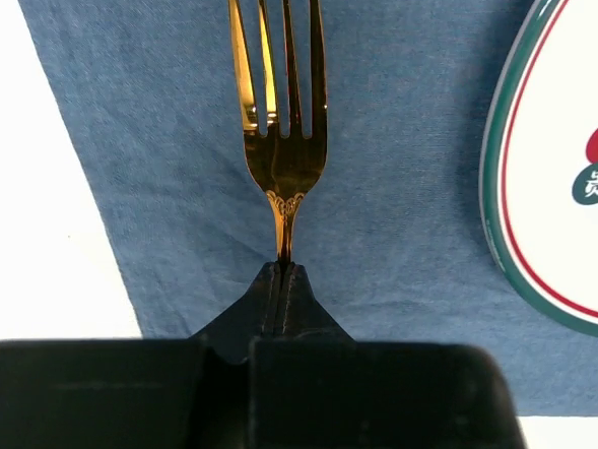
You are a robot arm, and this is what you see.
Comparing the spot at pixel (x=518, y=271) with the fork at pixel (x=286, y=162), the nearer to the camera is the fork at pixel (x=286, y=162).
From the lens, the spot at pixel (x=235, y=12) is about 0.118 m away.
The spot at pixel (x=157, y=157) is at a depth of 0.148 m.
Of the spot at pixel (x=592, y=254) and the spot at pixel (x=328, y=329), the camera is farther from the spot at pixel (x=592, y=254).
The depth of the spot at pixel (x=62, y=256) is 0.177 m.
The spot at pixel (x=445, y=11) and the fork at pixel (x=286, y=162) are 0.066 m apart.
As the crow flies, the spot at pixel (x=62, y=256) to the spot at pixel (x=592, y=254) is 0.230 m.
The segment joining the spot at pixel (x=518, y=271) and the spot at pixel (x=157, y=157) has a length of 0.144 m.
